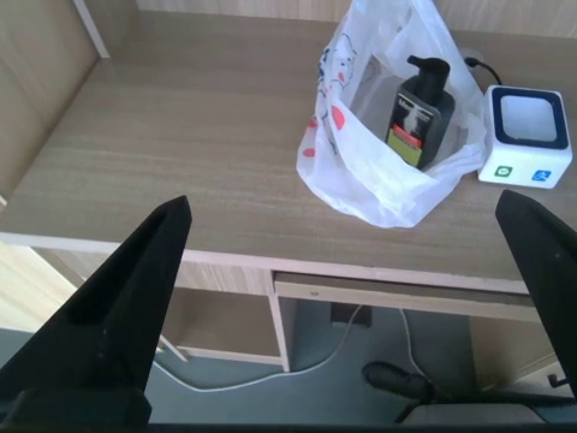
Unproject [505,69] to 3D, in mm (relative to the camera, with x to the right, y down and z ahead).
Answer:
(332, -226, 607)

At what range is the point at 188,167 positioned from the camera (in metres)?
0.497

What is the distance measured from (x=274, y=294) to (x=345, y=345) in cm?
57.0

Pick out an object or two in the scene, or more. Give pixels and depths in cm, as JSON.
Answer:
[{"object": "pump bottle", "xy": [420, 108], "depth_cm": 42.7}, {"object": "scanner", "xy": [527, 136], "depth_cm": 44.6}, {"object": "shopping bag", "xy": [340, 181], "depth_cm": 43.0}]

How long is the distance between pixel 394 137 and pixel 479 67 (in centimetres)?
24.7

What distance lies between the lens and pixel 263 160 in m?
0.503

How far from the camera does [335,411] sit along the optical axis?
94.9cm

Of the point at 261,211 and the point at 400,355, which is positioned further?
the point at 400,355

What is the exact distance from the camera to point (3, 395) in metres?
0.066

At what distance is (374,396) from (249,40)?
0.832 meters

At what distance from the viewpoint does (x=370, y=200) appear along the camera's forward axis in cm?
41.3

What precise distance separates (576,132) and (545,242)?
0.550 meters

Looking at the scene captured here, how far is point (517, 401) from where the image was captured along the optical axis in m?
0.911

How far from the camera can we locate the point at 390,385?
38.37 inches

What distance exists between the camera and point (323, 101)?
1.590 ft

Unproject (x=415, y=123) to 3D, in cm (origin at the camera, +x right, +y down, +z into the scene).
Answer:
(14.1, -10.3, 44.4)

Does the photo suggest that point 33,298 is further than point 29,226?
Yes

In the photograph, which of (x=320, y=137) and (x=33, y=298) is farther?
(x=33, y=298)
